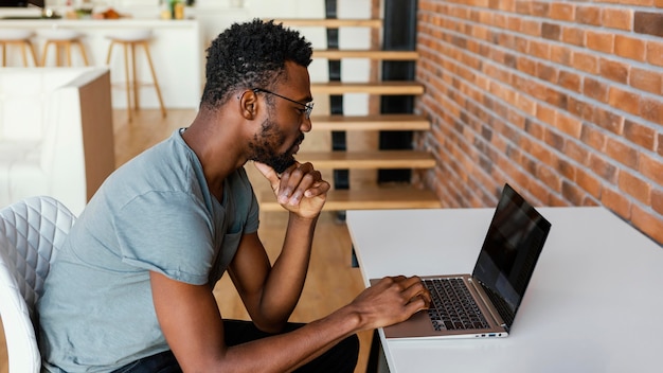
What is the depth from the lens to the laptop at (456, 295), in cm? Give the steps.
Edges: (519, 194), (387, 339)
Actual span across the line of sight ~ 33.4 cm
Apparent span = sqrt((519 - 387)**2 + (339 - 194)**2) = 196 px
Focal length ~ 780 px
Depth = focal length * actual span / apparent span = 780 * 33.4 / 196 = 132.9 cm
